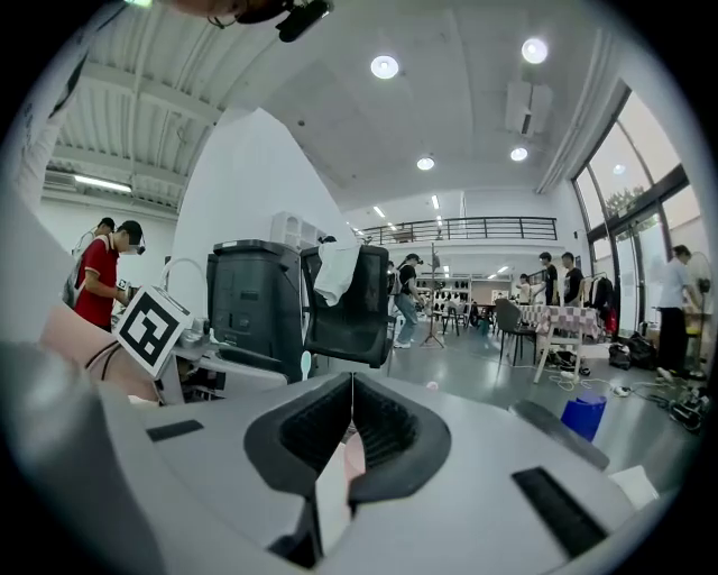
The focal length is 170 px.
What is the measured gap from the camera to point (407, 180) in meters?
4.961

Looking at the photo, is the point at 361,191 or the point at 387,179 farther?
the point at 361,191

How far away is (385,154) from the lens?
4180 millimetres

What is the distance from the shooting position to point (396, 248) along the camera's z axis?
5136 mm

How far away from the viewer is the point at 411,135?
345.4 cm

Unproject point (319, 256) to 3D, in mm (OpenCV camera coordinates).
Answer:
(-188, -156, 808)

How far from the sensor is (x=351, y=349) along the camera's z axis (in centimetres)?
84.5

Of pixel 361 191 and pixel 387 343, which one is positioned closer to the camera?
pixel 387 343

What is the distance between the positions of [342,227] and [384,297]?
2997mm

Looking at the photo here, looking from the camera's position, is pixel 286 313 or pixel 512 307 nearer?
pixel 286 313

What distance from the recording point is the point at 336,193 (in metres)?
5.967

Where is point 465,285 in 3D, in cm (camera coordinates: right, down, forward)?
(314.2, -8.3, 448.6)

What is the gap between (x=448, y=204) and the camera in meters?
5.086

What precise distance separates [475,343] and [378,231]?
4.769 metres

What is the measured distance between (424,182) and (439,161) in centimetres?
90.1

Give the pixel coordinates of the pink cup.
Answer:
[350, 453]

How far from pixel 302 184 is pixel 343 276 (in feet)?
8.450

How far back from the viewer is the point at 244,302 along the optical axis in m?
0.850
